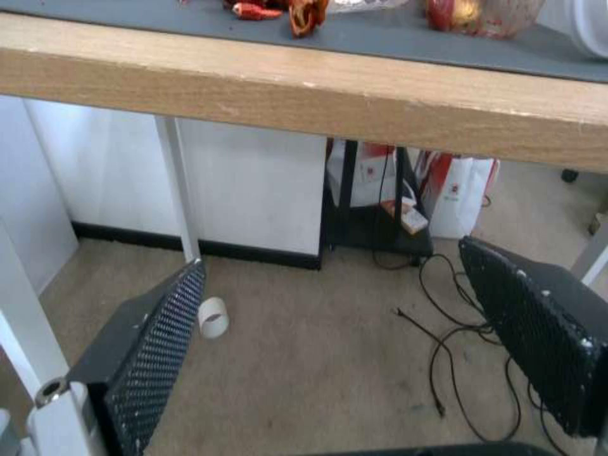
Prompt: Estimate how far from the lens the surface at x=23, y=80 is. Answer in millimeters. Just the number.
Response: 169

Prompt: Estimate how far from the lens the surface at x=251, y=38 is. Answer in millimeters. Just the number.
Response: 199

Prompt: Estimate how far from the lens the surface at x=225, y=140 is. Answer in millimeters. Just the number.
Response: 889

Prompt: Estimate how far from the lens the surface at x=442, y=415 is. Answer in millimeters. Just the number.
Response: 802

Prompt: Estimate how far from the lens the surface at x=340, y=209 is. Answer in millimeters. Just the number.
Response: 1108

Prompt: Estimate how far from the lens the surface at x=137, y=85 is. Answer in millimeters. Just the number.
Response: 164

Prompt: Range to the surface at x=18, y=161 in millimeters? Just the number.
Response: 855

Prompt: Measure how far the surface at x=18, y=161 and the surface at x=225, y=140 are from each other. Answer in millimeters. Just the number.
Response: 584

